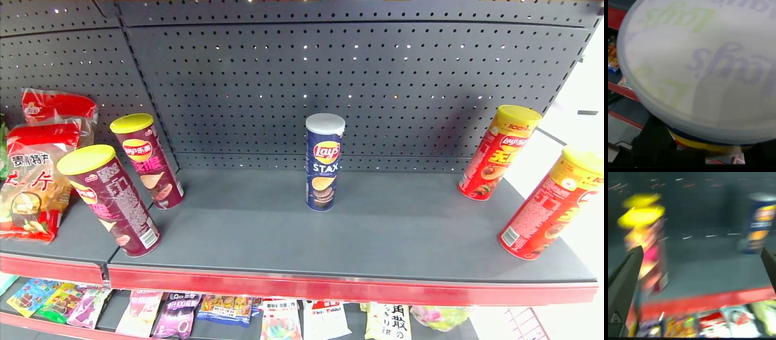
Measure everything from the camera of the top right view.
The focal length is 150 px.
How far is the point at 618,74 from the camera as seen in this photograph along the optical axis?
2.383 feet

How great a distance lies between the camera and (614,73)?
71.8 cm

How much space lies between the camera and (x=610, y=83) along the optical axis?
713 mm

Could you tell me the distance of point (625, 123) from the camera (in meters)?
1.102

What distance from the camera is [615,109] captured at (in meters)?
1.078

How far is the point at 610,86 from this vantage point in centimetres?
72.4

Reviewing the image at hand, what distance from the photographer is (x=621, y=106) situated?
3.564 feet

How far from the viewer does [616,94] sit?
3.561ft
